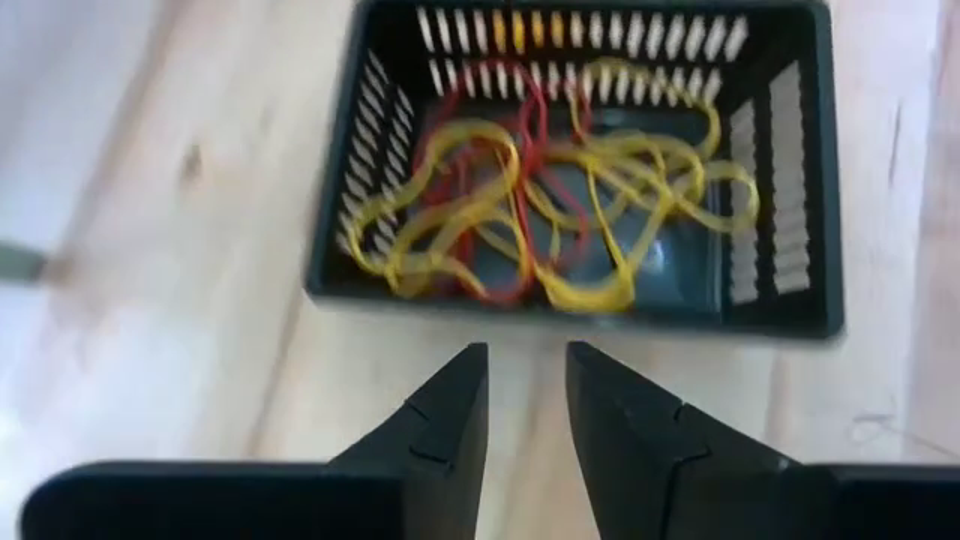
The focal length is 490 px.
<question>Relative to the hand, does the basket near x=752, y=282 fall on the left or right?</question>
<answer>right</answer>
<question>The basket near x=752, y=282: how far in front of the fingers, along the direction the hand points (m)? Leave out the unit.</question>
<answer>0.061</answer>
